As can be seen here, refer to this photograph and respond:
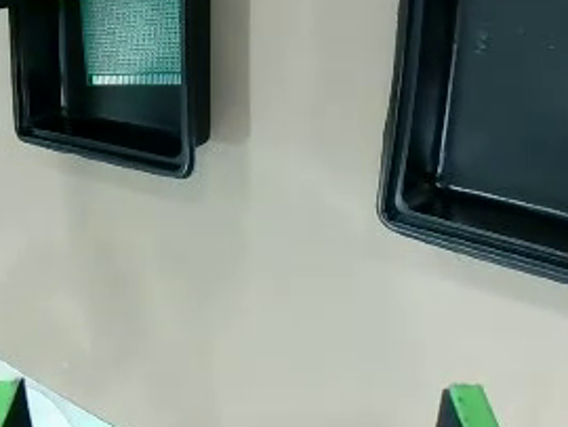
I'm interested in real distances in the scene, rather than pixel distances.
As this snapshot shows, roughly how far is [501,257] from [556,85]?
0.07m

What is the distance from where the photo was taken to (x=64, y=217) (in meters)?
0.46

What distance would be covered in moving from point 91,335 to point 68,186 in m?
0.10

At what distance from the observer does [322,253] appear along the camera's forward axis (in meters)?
0.35

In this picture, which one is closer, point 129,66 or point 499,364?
point 499,364

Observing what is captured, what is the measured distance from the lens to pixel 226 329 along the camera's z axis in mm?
397

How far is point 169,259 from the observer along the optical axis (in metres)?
0.41

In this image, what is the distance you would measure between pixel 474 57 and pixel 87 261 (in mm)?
277

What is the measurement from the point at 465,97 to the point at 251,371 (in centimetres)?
19.0

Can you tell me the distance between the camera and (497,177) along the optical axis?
287 mm

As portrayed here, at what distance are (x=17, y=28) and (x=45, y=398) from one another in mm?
484

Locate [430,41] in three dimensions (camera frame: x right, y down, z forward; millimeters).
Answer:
(55, -63, 269)

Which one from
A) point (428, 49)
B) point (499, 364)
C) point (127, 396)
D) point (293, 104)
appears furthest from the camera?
point (127, 396)

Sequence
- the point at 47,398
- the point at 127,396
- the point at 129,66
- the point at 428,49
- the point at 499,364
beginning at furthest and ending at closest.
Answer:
the point at 47,398, the point at 127,396, the point at 129,66, the point at 499,364, the point at 428,49

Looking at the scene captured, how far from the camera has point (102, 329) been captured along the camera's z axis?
463mm

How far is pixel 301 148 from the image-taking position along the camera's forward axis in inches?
13.47

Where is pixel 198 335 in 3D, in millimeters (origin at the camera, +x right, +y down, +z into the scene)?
(-47, 68, 411)

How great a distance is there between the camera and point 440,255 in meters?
0.31

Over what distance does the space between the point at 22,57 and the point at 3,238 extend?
15.9 cm

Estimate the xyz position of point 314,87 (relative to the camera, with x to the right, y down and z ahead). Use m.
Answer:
(0.014, -0.056, 0.330)

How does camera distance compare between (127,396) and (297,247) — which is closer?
(297,247)

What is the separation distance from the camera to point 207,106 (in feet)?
1.19

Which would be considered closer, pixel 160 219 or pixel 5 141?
pixel 160 219
